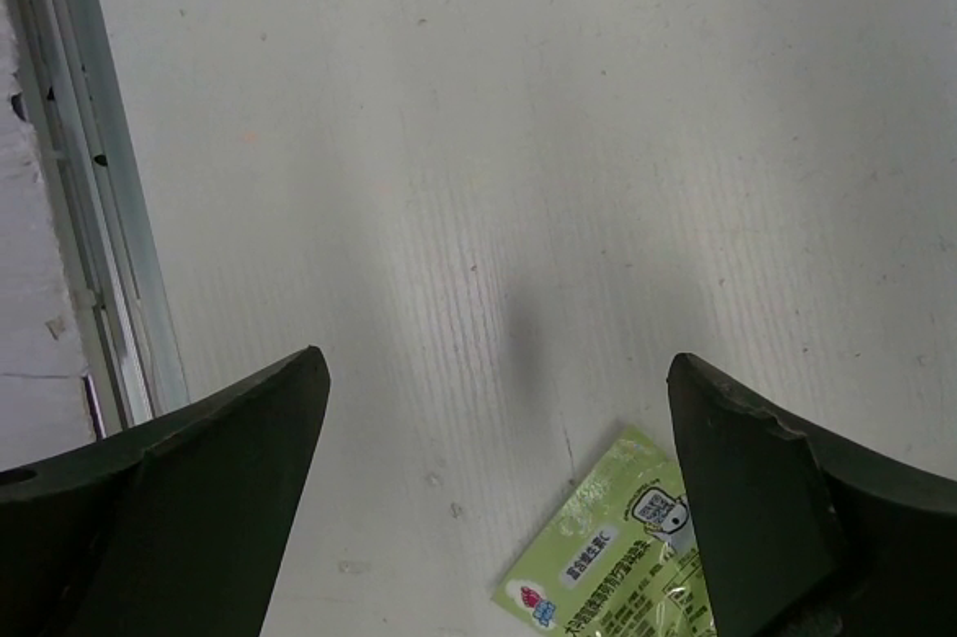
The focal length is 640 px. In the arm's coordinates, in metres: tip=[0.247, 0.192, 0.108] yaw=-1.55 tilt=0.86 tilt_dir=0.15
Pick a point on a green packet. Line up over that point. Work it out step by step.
Green packet: pixel (608, 582)
Spot straight below the gripper: (541, 332)
Error right in the picture ≈ 0.027 m
Error up in the picture ≈ -0.095 m
Picture right, in the arm's axes = (cos(yaw), sin(yaw)) = (cos(-1.55), sin(-1.55)) = (0.021, -1.000)
Picture up, in the arm's axes = (-sin(yaw), cos(yaw)) = (1.000, 0.021)
Move = error right × picture right + error up × picture up = 0.027 × (0.021, -1.000) + (-0.095) × (1.000, 0.021) = (-0.094, -0.029) m
New position = tip + move = (0.247, 0.192) + (-0.094, -0.029) = (0.153, 0.163) m
Distance to move = √((-0.094)² + (-0.029)²) = 0.098 m
Already lined up (within 0.02 m)? 0.098 ≥ 0.02, so no
